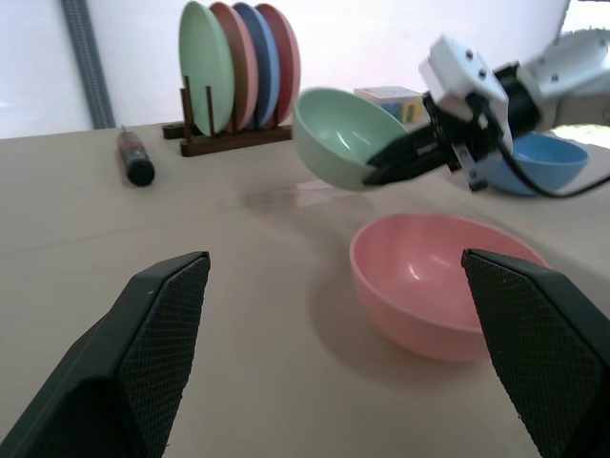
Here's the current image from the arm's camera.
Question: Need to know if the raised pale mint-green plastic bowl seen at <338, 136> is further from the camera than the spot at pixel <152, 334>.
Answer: yes

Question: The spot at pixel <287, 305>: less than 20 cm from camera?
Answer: no

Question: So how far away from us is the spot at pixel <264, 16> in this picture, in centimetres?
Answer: 58.4 cm

